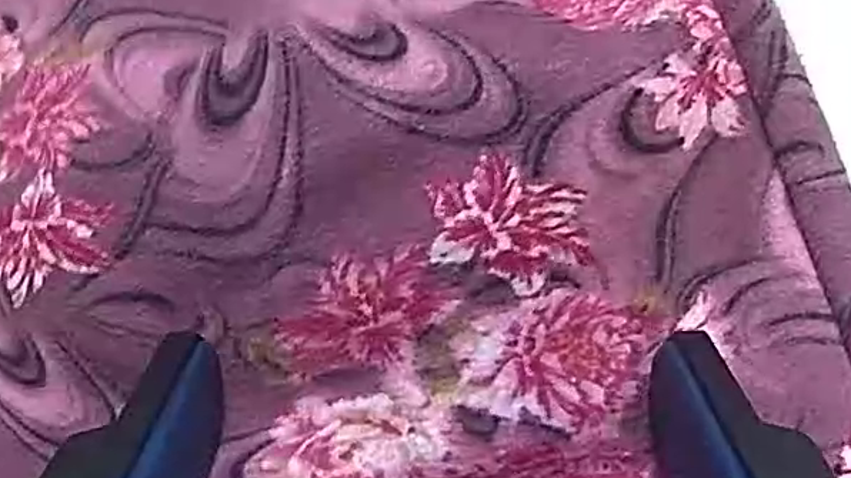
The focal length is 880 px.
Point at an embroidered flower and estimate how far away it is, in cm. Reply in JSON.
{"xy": [501, 223], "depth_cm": 13.4}
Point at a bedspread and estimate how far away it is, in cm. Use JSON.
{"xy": [19, 106], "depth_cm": 15.9}
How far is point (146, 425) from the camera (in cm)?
9.4
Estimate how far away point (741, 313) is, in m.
0.122
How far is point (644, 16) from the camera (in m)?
0.154
